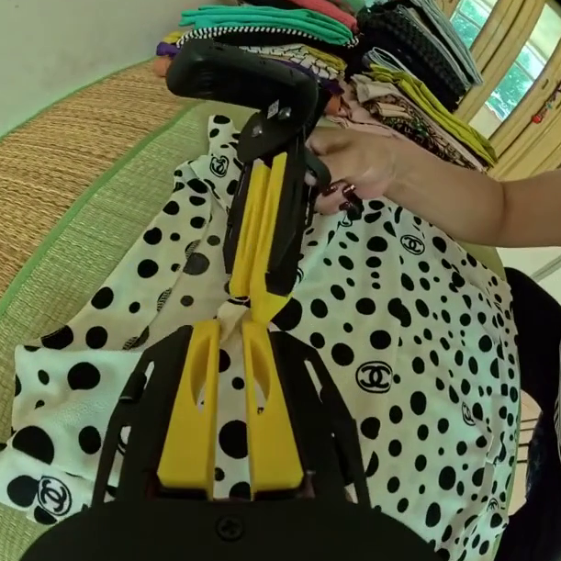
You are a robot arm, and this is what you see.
How much is the distance from the surface at column 375, row 206 to the surface at column 5, row 375? Measure in metres. No need to be exact.
0.59
Who's farther from the camera here, the surface at column 375, row 206 or the surface at column 56, row 442?
surface at column 375, row 206
Tell me the distance from the viewpoint to the surface at column 93, row 297. Measure in metres. No need to be exact.
0.22
Depth comparison between the surface at column 5, row 375 and the surface at column 409, row 331: which is farther?
surface at column 409, row 331
Range to the surface at column 84, row 371? Measure in metres. No need to be exact.
0.16
Can you estimate how far the surface at column 17, row 443 is from the surface at column 409, row 331? Measure in metres. No need to be exact.
0.47
What depth does the camera see the surface at column 17, row 443 at? Measure in metres. No need to be exact.
0.10
